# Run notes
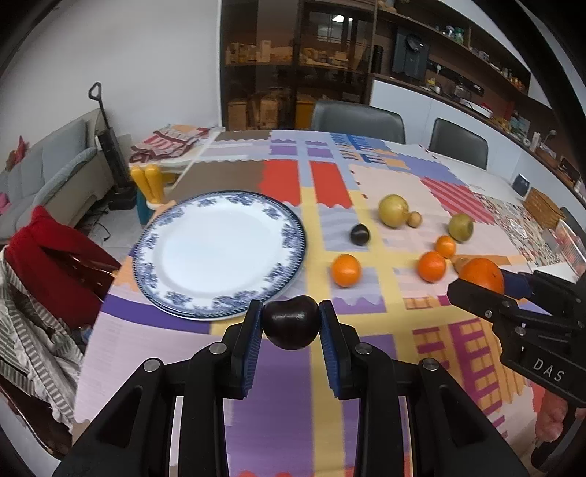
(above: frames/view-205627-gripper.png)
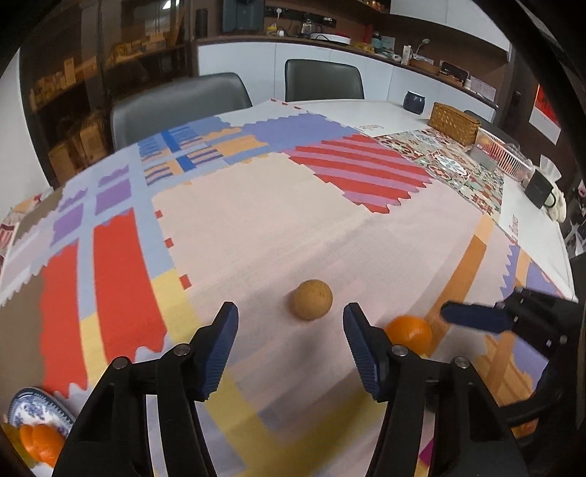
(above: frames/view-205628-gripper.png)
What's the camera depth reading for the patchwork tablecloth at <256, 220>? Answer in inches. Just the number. 8.2
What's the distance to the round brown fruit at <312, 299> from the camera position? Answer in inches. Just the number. 5.3
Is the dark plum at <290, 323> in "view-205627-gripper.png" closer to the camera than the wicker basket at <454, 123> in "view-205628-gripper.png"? Yes.
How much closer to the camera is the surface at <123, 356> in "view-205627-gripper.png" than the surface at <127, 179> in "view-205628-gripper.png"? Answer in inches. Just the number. 3.9
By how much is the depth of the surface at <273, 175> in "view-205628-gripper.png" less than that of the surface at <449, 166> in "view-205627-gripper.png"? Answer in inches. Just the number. 13.0
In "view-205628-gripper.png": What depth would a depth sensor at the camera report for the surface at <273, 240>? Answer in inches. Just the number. 7.6
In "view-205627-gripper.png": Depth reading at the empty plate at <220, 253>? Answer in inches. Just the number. 10.1
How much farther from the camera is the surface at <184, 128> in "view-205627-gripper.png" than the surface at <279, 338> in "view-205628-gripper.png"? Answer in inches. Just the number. 44.4
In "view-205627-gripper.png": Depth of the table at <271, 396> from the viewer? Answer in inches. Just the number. 6.2
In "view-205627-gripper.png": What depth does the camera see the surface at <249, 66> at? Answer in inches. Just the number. 39.5
